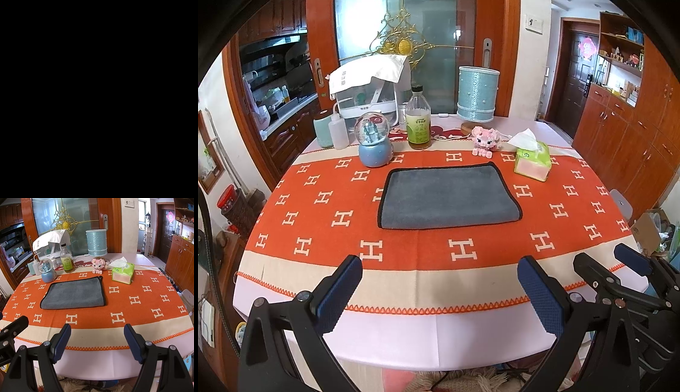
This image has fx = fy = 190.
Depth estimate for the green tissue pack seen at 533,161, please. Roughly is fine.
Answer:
About 44 centimeters.
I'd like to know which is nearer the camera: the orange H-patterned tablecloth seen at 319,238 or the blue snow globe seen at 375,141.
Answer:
The orange H-patterned tablecloth.
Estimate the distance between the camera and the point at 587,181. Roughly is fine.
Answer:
About 48 centimeters.
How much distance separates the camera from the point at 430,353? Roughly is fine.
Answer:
About 21 centimeters.
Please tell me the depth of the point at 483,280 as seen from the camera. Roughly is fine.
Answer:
About 29 centimeters.
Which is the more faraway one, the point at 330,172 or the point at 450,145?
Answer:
The point at 450,145.
